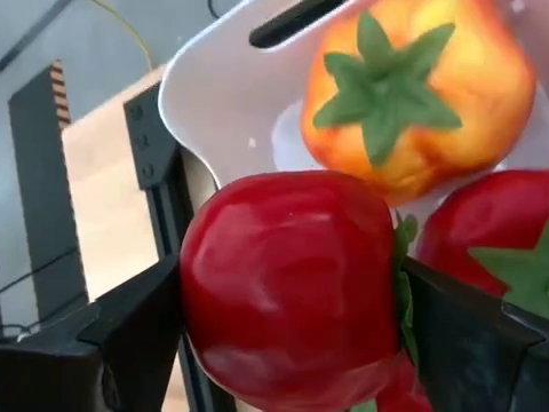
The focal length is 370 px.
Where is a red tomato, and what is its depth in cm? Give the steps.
Pixel: (286, 253)
Edges: (183, 298), (391, 287)
Size in the image = √((391 − 183)² + (298 − 287)²) = 208 px
True size ≈ 5.1 cm
Depth = focal length × true size ÷ size in the image = 370 × 5.1 ÷ 208 = 9.1 cm
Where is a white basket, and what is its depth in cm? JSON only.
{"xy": [232, 90], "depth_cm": 16.5}
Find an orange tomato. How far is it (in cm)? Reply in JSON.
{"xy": [482, 79], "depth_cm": 10.6}
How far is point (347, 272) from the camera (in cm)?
8.4
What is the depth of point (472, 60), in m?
0.106
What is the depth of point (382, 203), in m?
0.098
